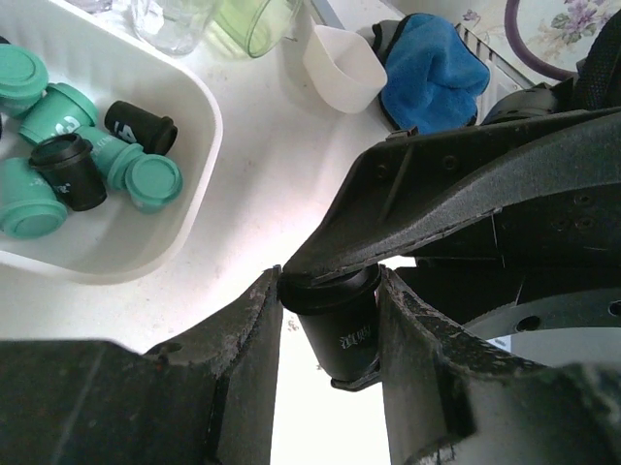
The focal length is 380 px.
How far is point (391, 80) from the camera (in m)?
0.420
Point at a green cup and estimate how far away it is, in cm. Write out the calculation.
Pixel: (65, 110)
Endpoints: (46, 87), (62, 133)
Apparent size = sqrt((62 - 46)**2 + (133 - 87)**2) = 49 px
Real size ~ 3.3 cm
Depth = focal length * real size / apparent size = 380 * 3.3 / 49 = 25.6 cm
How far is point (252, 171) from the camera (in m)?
0.342
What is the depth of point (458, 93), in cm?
47.7
